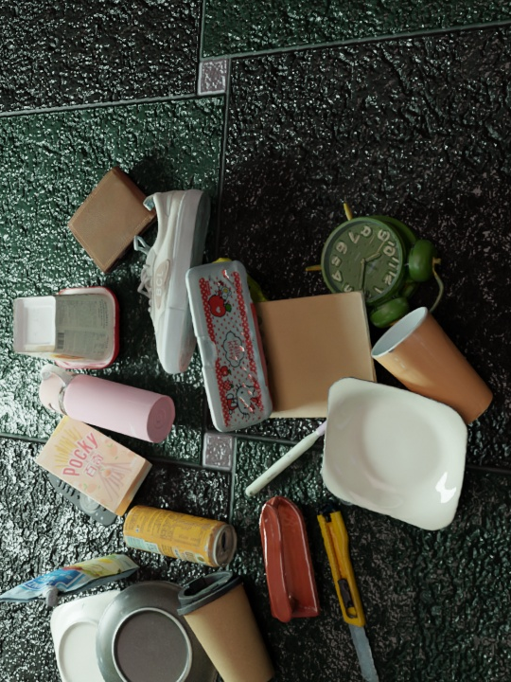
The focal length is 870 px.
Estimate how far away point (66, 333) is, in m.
1.146
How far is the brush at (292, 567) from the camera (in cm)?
105.3
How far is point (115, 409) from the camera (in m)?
1.162
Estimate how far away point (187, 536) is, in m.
1.110
